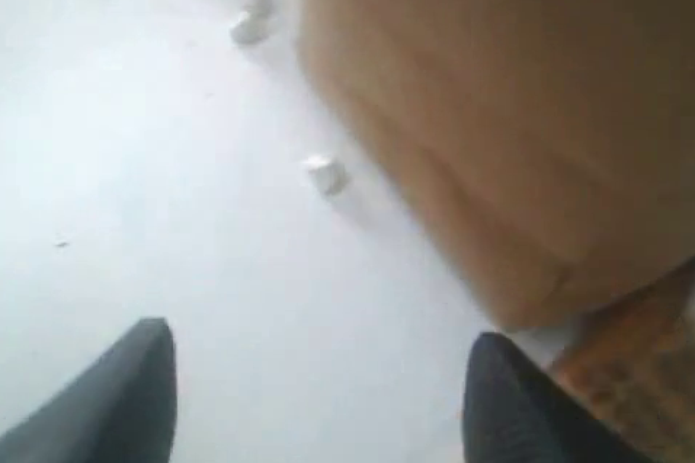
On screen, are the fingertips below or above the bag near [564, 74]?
The fingertips appear below the bag near [564, 74] in the 2D image.
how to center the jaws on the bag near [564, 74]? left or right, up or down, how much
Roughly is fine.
Go 78 mm right and 28 mm up.
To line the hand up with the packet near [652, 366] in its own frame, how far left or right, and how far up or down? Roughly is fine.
It's 161 mm right and 129 mm down.
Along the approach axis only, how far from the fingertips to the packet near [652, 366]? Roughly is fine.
Roughly 200 mm ahead of the tips.
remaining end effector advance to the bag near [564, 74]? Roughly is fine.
The bag near [564, 74]: 129 mm.
